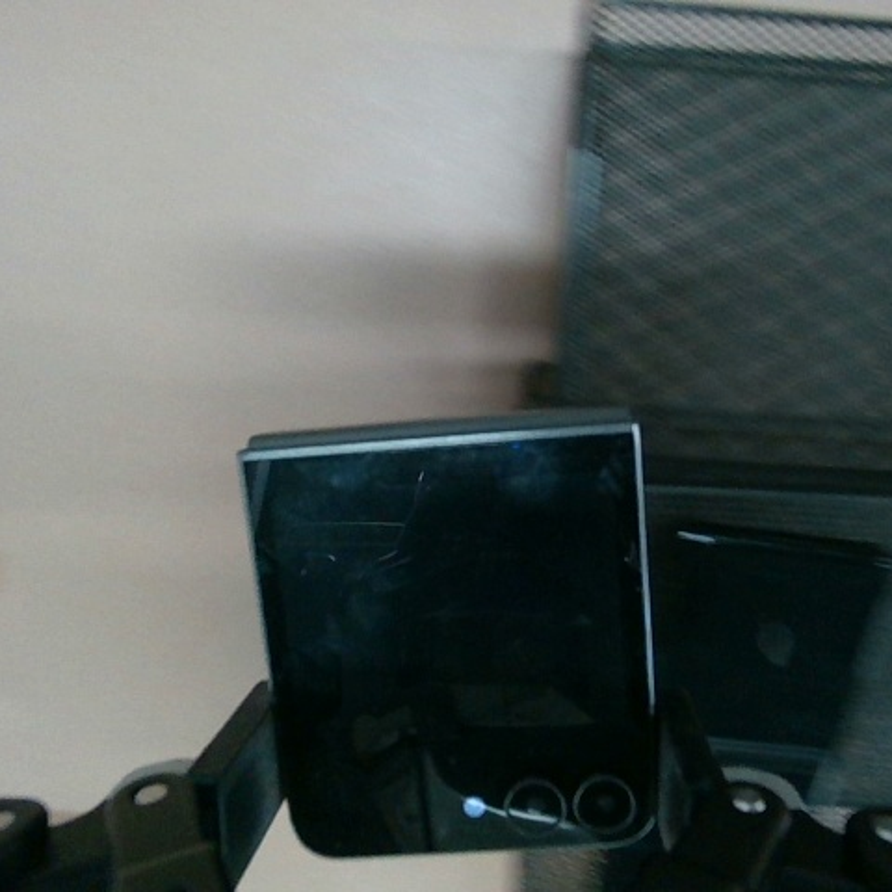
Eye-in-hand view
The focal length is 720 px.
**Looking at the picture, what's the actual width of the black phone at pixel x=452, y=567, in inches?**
About 3.0 in.

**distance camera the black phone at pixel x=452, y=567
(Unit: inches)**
About 5.5 in.

